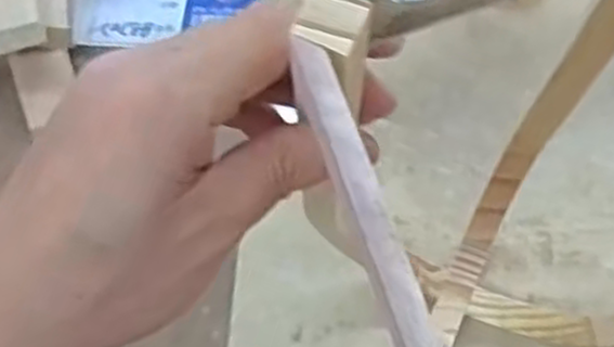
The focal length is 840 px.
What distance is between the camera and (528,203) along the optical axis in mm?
452

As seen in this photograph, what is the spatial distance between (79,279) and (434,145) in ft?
0.938

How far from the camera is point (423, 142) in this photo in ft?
1.548

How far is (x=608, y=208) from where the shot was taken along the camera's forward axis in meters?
0.448

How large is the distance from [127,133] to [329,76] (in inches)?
2.11

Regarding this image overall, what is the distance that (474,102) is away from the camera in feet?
1.576

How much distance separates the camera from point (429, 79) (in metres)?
0.488

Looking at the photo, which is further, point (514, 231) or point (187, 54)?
point (514, 231)

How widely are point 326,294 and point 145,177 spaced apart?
0.240m

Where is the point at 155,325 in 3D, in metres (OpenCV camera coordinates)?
(-0.041, 0.042, 0.237)

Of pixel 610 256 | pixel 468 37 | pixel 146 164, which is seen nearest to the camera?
pixel 146 164

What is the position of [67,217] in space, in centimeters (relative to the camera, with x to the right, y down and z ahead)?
(-5.8, 1.1, 21.6)

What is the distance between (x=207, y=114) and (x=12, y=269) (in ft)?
0.204

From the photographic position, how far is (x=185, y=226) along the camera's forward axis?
0.225 metres

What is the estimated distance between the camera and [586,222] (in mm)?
445

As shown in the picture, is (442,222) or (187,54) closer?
(187,54)

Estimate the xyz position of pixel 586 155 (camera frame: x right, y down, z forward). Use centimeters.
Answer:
(15.9, -1.0, 46.7)

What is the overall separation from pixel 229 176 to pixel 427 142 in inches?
10.02

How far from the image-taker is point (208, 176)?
9.14 inches

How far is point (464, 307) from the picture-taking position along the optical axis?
41.3 cm

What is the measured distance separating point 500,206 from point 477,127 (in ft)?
0.254

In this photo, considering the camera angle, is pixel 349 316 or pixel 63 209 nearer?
pixel 63 209

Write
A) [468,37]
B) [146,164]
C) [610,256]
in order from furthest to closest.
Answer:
[468,37]
[610,256]
[146,164]
